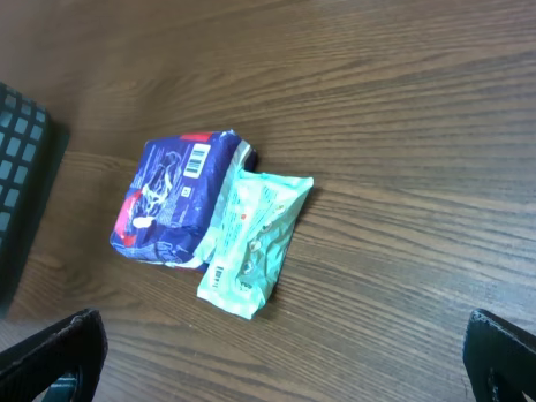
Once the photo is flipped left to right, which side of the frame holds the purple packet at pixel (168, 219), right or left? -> right
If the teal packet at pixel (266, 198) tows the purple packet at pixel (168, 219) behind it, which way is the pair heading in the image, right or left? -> right
